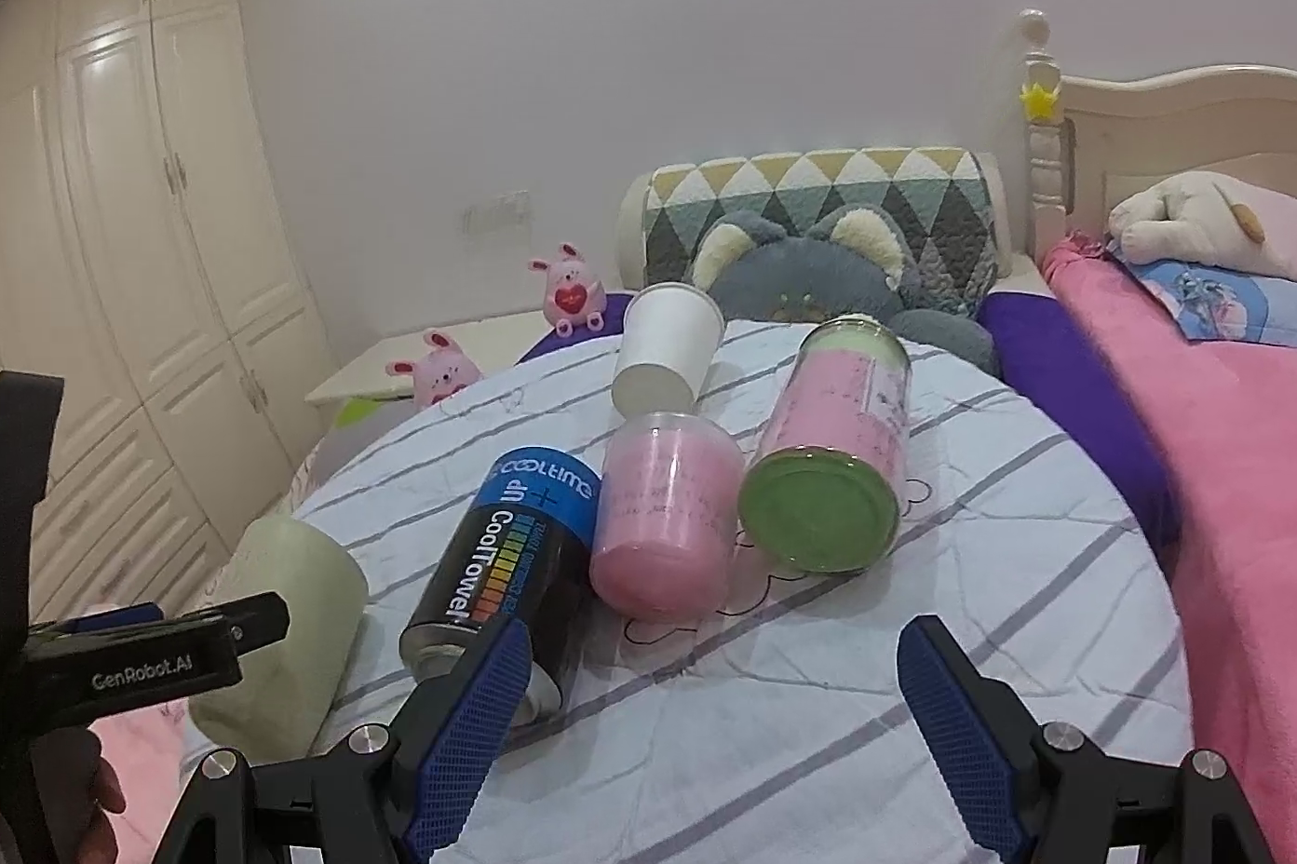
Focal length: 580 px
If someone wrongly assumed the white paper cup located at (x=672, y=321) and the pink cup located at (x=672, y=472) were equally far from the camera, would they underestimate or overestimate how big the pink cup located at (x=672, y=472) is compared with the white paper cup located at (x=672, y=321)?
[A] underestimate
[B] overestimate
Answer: [B]
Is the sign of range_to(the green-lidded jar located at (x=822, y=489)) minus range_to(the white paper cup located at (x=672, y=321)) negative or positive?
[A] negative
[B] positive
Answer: [A]
